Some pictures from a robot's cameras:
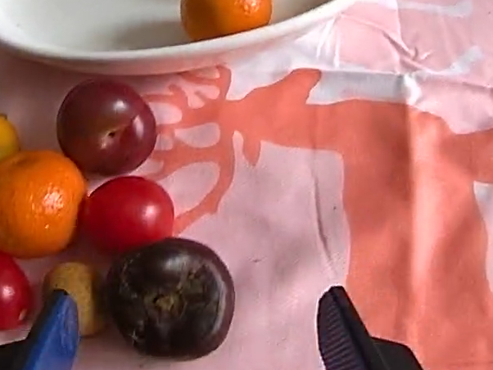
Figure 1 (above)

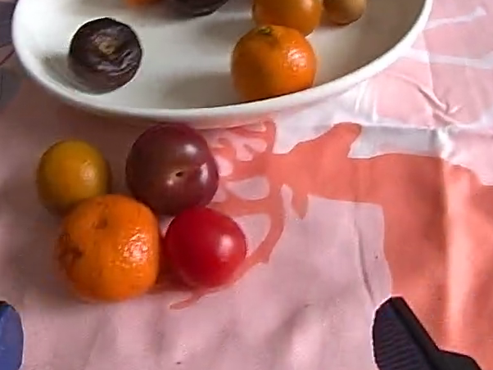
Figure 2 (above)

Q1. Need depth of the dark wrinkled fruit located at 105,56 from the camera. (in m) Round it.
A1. Maybe 0.26 metres.

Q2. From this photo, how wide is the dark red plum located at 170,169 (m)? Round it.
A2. Probably around 0.04 metres.

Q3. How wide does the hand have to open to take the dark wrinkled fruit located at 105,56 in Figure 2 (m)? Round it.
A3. I'd put it at 0.04 metres.

